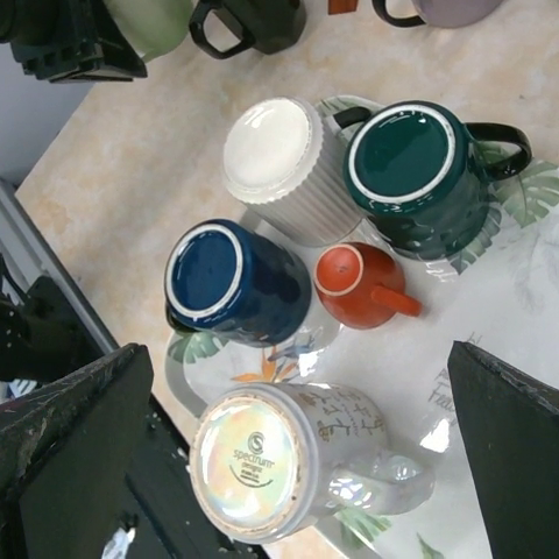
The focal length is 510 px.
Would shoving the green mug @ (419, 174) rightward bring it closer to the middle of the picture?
no
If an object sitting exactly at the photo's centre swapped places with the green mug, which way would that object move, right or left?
right
